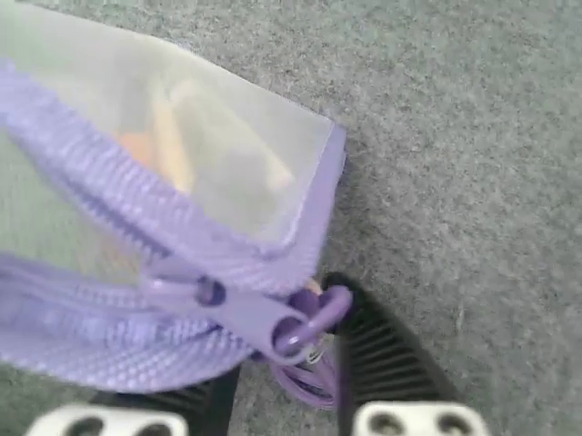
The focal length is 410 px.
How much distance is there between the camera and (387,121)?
0.258 meters

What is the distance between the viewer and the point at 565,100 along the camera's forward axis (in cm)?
27.6

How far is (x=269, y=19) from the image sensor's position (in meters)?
0.282

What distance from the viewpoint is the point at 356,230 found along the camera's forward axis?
0.230 metres

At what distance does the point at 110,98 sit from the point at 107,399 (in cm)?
19.6

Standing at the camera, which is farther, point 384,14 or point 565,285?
point 384,14

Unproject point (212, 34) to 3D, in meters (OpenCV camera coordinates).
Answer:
(-0.058, -0.122, 0.273)

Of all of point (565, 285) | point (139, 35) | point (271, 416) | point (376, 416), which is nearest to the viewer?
point (376, 416)

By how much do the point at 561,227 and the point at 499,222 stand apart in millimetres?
37

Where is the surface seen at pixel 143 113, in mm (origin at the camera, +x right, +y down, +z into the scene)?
(-86, -58, 224)

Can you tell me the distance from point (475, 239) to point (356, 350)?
0.527ft

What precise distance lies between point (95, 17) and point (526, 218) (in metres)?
0.299

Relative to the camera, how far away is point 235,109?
0.760 ft

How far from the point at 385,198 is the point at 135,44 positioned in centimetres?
17.9

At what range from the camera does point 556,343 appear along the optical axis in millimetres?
215

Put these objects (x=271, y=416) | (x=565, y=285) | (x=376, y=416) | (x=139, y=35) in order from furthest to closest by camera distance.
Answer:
(x=139, y=35), (x=565, y=285), (x=271, y=416), (x=376, y=416)

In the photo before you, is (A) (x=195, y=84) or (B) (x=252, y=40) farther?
(B) (x=252, y=40)

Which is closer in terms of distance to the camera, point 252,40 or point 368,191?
point 368,191

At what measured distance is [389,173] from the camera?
244 mm

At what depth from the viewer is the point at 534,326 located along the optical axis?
0.714ft

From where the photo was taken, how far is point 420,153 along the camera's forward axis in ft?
0.826

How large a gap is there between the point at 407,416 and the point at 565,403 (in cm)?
18.1

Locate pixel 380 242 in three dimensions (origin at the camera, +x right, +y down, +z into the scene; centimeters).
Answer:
(4.5, 1.4, 22.8)
